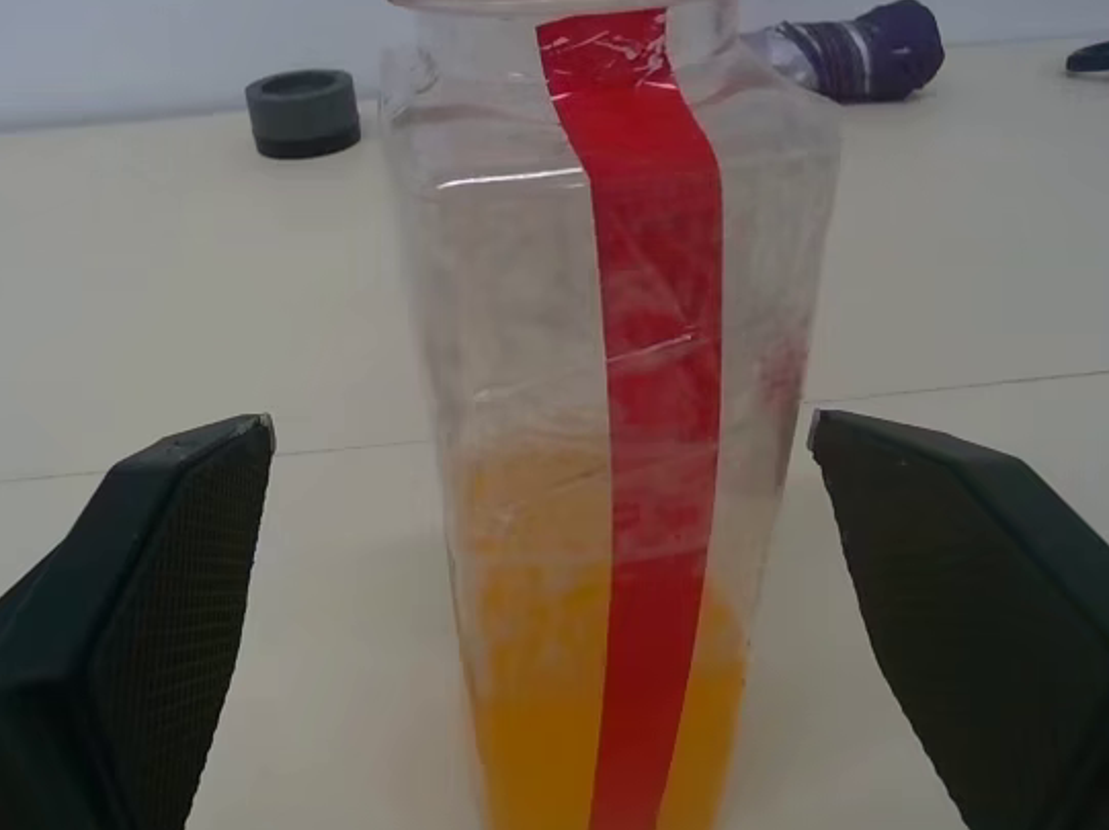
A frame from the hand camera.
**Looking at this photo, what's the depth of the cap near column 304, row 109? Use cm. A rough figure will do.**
46 centimetres

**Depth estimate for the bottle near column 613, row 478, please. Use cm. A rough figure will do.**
10 centimetres

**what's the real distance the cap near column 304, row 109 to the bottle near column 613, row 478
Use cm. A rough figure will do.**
42 centimetres

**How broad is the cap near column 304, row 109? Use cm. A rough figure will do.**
6 centimetres

